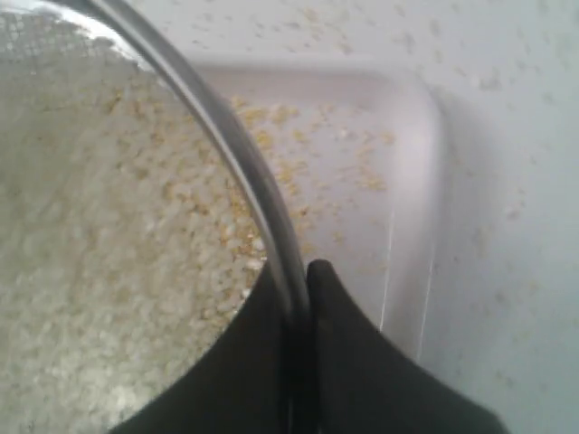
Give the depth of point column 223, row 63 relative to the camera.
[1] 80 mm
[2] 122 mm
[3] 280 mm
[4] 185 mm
4
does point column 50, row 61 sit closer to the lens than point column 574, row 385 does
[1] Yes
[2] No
1
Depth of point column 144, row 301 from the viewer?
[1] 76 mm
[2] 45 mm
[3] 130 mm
3
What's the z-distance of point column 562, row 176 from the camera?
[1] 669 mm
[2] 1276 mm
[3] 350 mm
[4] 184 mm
4
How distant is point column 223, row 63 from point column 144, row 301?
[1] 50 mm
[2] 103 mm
2
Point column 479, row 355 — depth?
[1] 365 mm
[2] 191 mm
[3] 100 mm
2
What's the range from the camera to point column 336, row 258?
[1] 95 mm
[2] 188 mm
2
